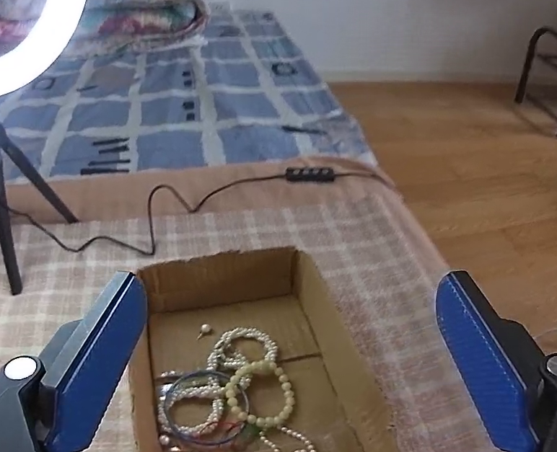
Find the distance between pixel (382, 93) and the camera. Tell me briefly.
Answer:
166.8 cm from the camera.
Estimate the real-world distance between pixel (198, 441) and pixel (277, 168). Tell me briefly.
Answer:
~41.2 cm
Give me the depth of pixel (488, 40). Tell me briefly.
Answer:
It's roughly 171.8 cm from the lens.
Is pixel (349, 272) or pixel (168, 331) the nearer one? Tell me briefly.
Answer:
Pixel (168, 331) sits closer.
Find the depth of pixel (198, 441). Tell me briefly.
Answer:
Close to 32.0 cm.
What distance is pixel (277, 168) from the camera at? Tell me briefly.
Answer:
Maybe 63.7 cm.
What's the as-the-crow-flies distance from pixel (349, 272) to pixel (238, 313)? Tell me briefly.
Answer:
Roughly 13.4 cm in a straight line.
